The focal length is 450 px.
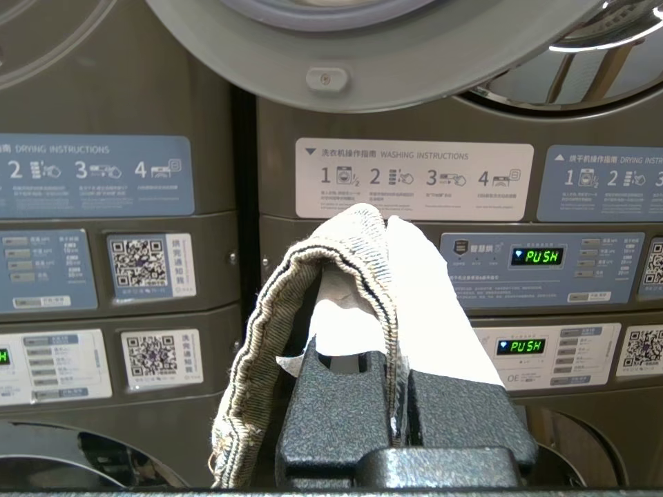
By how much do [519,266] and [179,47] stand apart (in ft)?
1.618

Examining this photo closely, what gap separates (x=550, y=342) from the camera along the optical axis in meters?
0.630

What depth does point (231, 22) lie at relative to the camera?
15.24 inches

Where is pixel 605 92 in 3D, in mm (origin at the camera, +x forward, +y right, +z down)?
(525, 329, -188)

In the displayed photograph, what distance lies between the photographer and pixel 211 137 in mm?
541

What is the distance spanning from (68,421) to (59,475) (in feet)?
0.371

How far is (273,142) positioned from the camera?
20.93 inches

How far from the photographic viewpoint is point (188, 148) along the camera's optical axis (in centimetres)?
53.0

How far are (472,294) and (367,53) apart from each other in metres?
0.362

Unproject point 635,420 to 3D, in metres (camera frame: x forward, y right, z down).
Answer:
(0.710, 0.495, 0.282)

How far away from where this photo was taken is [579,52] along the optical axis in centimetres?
50.6

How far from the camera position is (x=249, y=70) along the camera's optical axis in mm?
393

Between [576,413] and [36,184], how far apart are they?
81.2cm

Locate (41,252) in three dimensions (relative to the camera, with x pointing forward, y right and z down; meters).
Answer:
(0.536, -0.346, 0.005)

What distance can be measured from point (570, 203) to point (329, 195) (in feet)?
1.019

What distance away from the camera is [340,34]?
35.2 cm

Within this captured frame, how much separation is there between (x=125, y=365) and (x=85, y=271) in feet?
0.471

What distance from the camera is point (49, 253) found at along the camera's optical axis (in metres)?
0.537
